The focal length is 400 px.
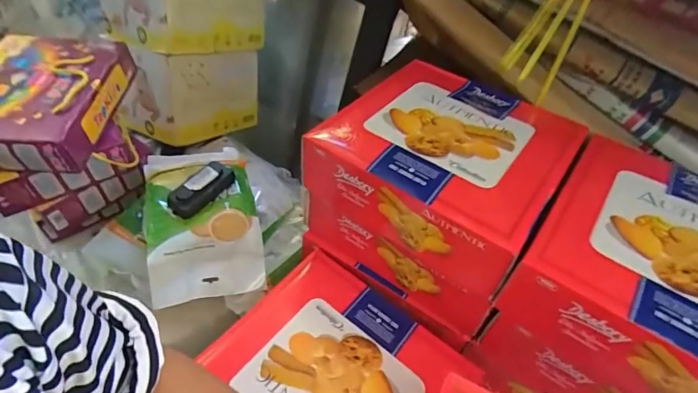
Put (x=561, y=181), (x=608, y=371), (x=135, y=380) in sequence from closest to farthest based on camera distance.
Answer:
(x=135, y=380), (x=608, y=371), (x=561, y=181)

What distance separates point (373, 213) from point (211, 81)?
53.8 centimetres

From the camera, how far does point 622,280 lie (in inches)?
14.60

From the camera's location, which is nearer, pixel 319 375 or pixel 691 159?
pixel 319 375

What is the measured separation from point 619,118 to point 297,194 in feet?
1.971

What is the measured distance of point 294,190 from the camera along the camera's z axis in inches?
34.50

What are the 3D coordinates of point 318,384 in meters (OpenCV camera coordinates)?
(-0.034, 0.209, 0.451)

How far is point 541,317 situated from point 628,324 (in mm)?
76

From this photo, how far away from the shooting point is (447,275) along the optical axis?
473mm

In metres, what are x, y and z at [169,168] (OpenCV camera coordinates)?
(-0.297, -0.047, 0.672)

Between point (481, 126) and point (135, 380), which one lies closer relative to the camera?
point (135, 380)

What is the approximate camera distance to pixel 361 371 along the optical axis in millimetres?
467

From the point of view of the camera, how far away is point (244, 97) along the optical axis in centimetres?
92.9

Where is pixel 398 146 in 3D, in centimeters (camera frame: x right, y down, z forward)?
(5.9, -5.9, 47.6)

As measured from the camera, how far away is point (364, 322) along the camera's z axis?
0.511 m

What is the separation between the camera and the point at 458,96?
568 millimetres

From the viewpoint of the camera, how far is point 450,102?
0.549 meters

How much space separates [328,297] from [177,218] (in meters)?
0.269

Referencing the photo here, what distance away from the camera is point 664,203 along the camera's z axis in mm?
442

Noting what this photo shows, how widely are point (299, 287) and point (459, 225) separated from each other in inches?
9.43

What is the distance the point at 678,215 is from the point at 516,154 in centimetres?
17.4

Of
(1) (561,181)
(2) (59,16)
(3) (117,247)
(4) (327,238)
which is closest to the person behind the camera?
(1) (561,181)

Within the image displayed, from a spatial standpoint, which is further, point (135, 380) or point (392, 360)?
point (392, 360)
